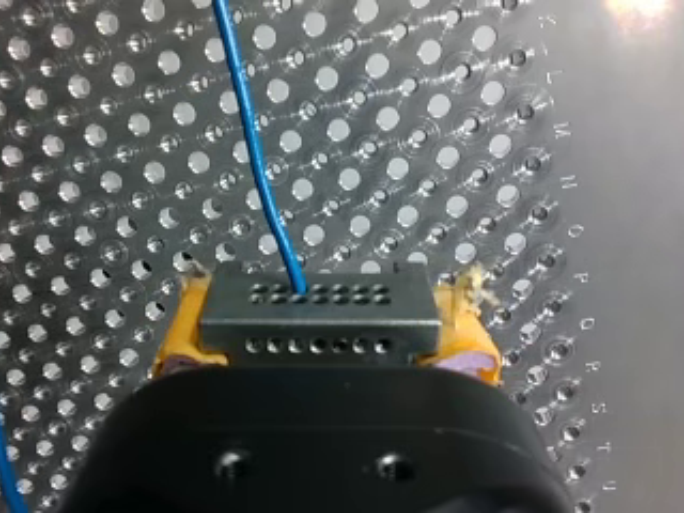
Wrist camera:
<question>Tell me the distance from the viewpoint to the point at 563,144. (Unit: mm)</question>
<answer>Around 253 millimeters.</answer>
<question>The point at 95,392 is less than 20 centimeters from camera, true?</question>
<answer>Nope.</answer>
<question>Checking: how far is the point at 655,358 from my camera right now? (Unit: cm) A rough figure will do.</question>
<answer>Around 28 centimeters.</answer>
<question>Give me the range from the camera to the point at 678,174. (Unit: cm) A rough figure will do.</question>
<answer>Around 25 centimeters.</answer>
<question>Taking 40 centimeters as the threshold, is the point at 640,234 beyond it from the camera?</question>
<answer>Nope.</answer>
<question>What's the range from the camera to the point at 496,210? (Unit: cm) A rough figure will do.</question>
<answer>Around 26 centimeters.</answer>
